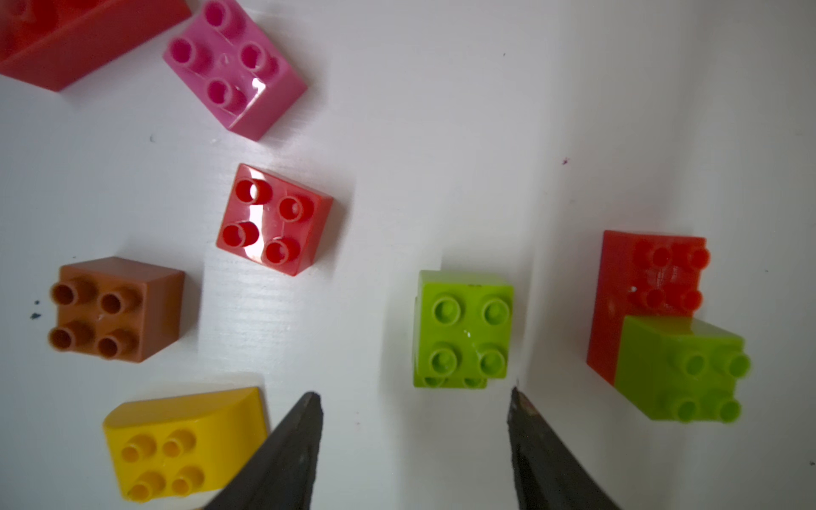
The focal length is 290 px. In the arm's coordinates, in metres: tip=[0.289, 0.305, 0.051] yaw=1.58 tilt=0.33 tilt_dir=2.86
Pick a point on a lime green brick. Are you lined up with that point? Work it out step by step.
Lime green brick: pixel (464, 327)
Where the gripper would land: (404, 352)
Gap right in the image ≈ 0.020 m
Gap up in the image ≈ 0.023 m
Image right, in the arm's axes = (cos(yaw), sin(yaw)) = (cos(1.58), sin(1.58)) = (-0.009, 1.000)
Image up, in the arm's axes = (-sin(yaw), cos(yaw)) = (-1.000, -0.009)
Move = gap right × image right + gap up × image up = 0.020 × (-0.009, 1.000) + 0.023 × (-1.000, -0.009) = (-0.023, 0.020) m
Goal = tip + move = (0.289, 0.305) + (-0.023, 0.020) = (0.266, 0.325) m
Distance to move = √((-0.023)² + 0.020²) = 0.030 m
Lined up (within 0.02 m)? 0.030 ≥ 0.02, so no
